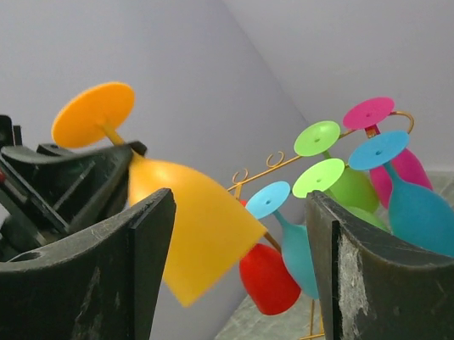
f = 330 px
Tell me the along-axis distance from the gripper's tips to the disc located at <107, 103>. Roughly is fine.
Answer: roughly 120 mm
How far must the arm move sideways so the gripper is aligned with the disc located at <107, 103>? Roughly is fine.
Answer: left by 114 mm
